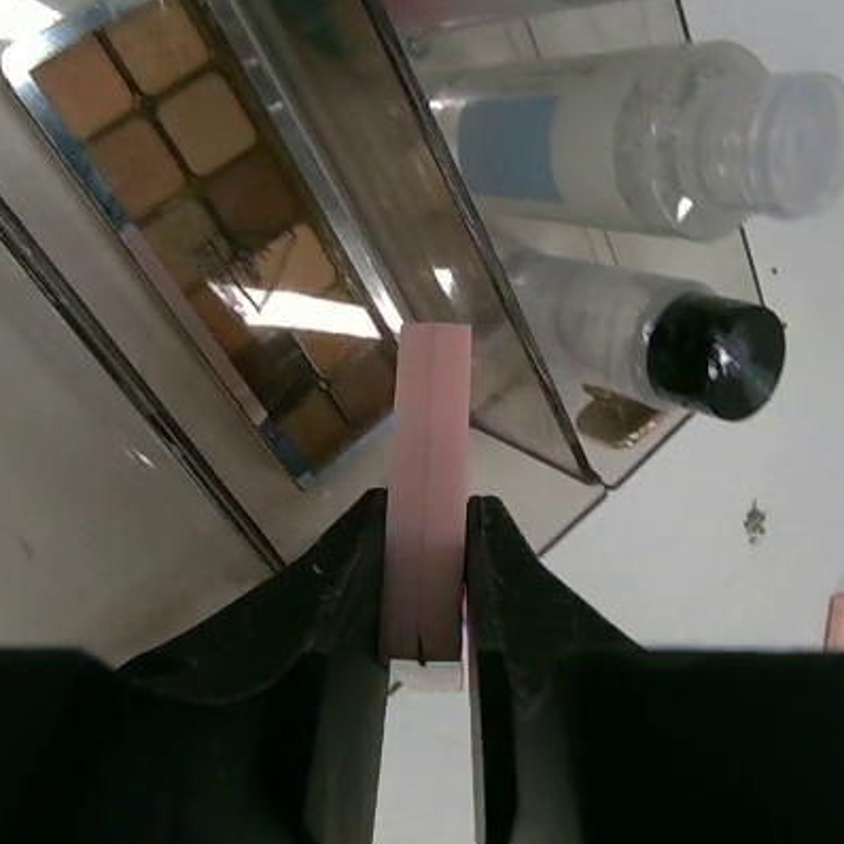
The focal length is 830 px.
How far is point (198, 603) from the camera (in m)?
0.237
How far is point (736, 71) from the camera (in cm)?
15.9
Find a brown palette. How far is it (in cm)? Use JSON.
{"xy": [151, 92], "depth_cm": 18.8}
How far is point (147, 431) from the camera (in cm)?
21.4
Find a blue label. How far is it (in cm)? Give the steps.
Position in the image: (503, 134)
Edges: (508, 101), (510, 198)
Apparent span = √((510 − 508)² + (198 − 101)²) = 97 px
True span ≈ 2.3 cm
Distance from the camera = focal length × true span / apparent span = 830 × 2.3 / 97 = 19.7 cm
